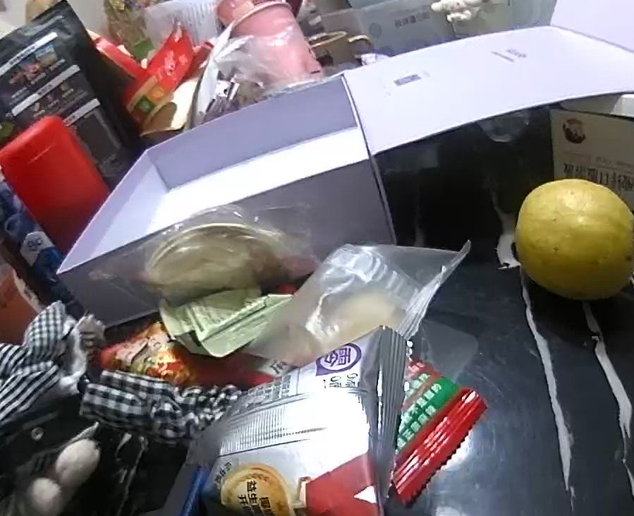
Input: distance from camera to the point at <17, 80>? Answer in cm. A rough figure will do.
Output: 37cm or so.
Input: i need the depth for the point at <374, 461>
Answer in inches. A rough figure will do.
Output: The point at <374, 461> sits about 3in away.
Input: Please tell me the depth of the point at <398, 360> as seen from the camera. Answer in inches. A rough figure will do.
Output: Roughly 4in.
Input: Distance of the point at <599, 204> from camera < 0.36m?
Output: yep
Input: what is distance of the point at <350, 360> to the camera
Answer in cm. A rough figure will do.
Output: It's about 10cm away.
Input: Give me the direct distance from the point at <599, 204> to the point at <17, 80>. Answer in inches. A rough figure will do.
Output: Close to 20in.
